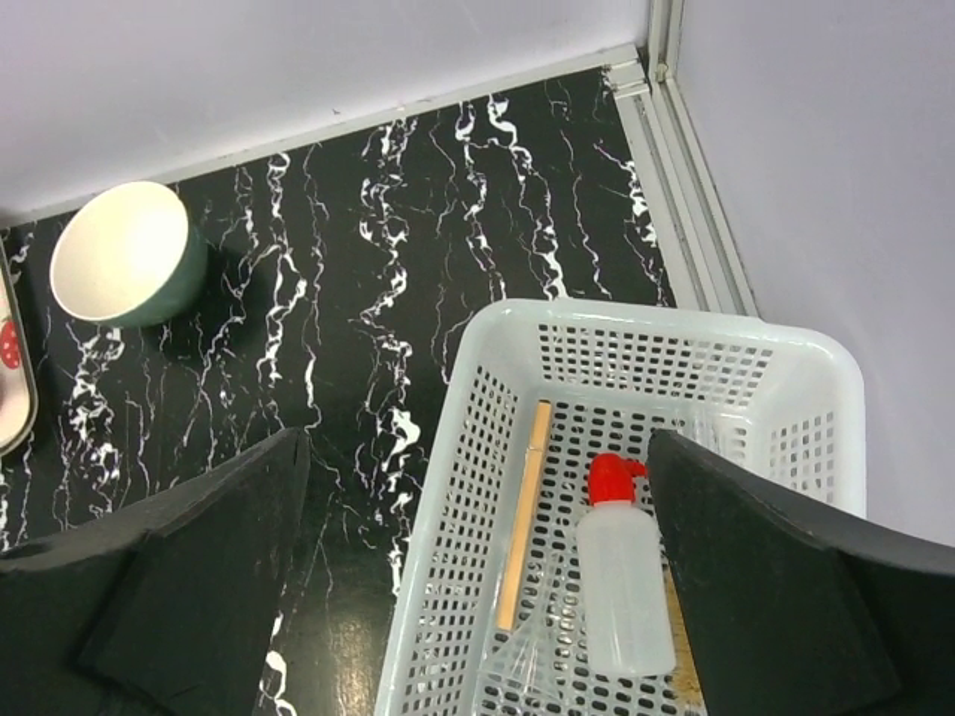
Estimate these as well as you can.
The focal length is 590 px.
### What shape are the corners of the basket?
The corners of the basket are rounded.

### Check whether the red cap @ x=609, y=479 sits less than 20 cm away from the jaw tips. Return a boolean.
False

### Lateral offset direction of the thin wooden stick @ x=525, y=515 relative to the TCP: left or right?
right

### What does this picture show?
It shows a black surface with white marble-like veins, holding a green cup with a pale opening and a white perforated basket that contains a white bottle with a red top, a thin wooden stick and some clear items, with dark gripper fingers in the foreground.

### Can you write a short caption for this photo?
Two dark gripper fingers hover over a marbled black surface and a white plastic basket of items.

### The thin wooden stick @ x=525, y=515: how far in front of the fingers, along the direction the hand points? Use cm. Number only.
12.2

